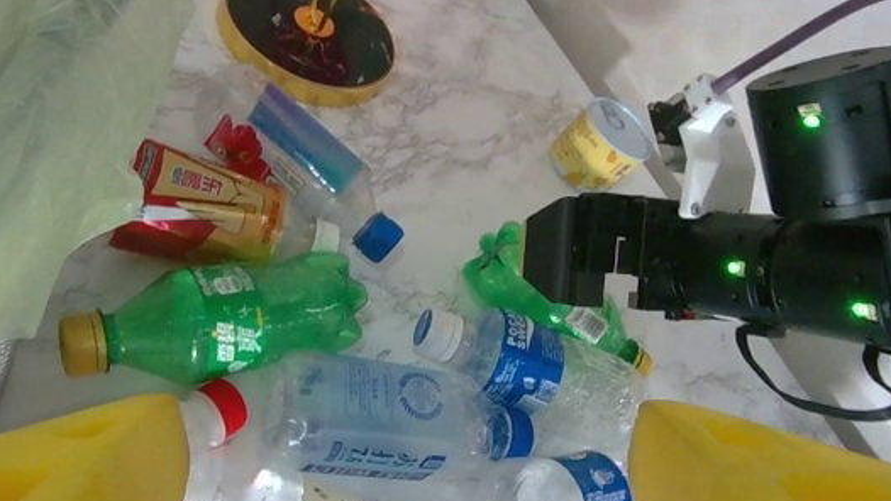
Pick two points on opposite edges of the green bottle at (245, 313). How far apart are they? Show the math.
Physical span ~ 16.2 cm
Edge pixels: (61, 357), (363, 286)
Span in pixels = sqrt((363 - 61)**2 + (357 - 286)**2) = 310 px
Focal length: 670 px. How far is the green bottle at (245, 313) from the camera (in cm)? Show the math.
Distance = focal length * physical span / span in pixels = 670 * 16.2 / 310 = 35.0 cm
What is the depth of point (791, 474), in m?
0.069
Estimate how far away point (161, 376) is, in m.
0.339
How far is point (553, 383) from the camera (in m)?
0.416
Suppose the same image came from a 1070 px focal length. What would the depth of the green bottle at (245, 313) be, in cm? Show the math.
Distance = focal length * physical span / span in pixels = 1070 * 16.2 / 310 = 55.9 cm
